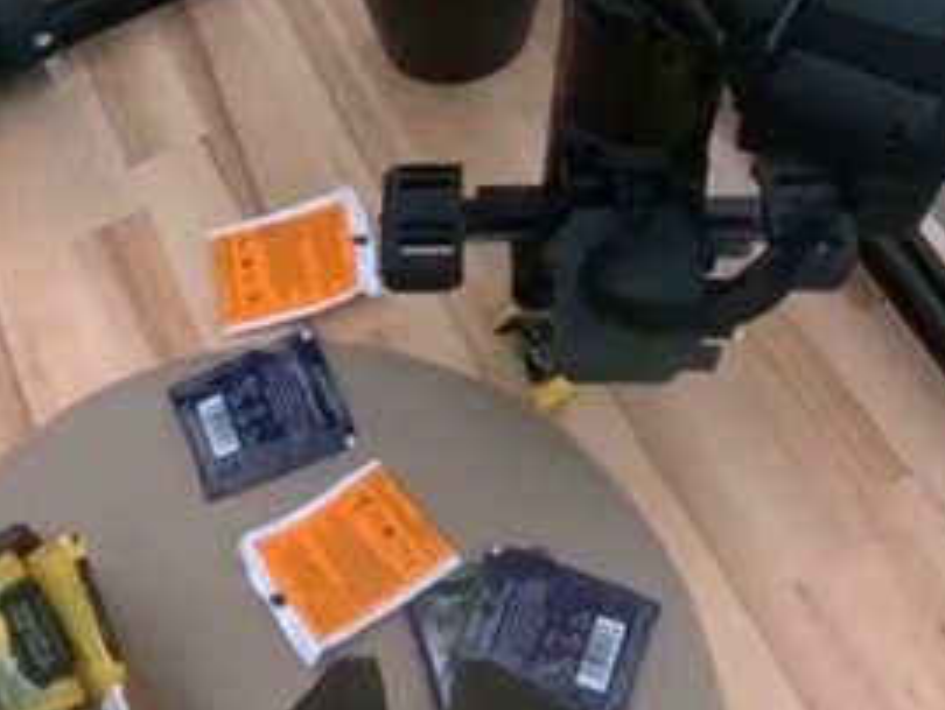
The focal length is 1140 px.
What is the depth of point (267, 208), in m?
0.586
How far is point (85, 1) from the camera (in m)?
0.640
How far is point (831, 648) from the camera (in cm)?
45.9
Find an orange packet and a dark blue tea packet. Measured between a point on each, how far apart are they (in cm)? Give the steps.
Orange packet: pixel (351, 554), depth ≈ 50.2 cm
Dark blue tea packet: pixel (267, 421), depth ≈ 53.3 cm
Offset across the image ≈ 7.2 cm
Depth offset = 53.3 − 50.2 = 3.1 cm
Straight-line distance = √(offset across the image² + depth offset²) = √(7.2² + 3.1²) = 7.8 cm
